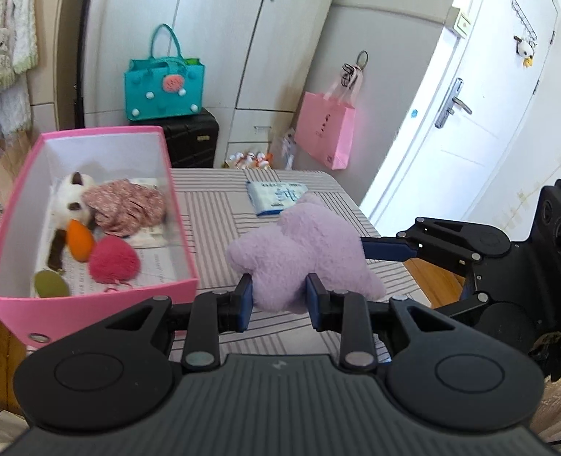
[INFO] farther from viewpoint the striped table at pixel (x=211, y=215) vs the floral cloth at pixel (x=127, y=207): striped table
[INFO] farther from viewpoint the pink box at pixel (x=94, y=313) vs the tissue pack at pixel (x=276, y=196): tissue pack
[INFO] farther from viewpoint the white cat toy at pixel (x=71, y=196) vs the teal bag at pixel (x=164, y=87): teal bag
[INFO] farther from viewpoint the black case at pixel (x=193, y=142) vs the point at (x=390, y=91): black case at pixel (x=193, y=142)
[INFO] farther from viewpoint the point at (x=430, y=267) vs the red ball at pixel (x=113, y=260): point at (x=430, y=267)
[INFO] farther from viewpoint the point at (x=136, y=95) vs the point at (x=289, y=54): point at (x=289, y=54)
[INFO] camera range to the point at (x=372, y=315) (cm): 9.5
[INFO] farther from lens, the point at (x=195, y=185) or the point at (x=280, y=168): point at (x=280, y=168)
